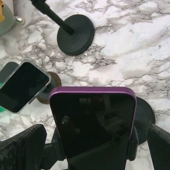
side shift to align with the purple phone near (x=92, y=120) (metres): 0.003 left
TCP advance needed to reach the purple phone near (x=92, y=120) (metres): 0.010
